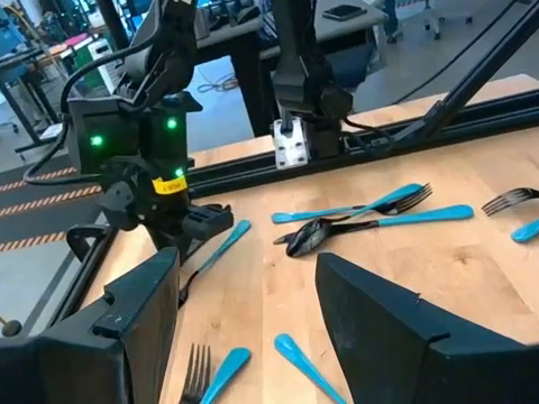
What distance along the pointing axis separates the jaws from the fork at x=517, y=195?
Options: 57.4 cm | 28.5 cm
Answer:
28.5 cm
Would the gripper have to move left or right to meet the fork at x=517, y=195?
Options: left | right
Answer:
right
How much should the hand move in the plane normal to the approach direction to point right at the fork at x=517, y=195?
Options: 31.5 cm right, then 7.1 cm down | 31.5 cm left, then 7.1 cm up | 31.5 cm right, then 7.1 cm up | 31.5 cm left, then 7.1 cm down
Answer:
31.5 cm right, then 7.1 cm down
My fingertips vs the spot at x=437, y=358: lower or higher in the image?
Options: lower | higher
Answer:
higher
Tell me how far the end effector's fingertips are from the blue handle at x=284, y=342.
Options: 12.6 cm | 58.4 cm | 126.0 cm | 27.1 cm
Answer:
27.1 cm
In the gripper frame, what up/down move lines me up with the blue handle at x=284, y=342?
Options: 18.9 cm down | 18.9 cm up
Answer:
18.9 cm down
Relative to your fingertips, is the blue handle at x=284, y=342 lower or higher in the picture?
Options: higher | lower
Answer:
lower
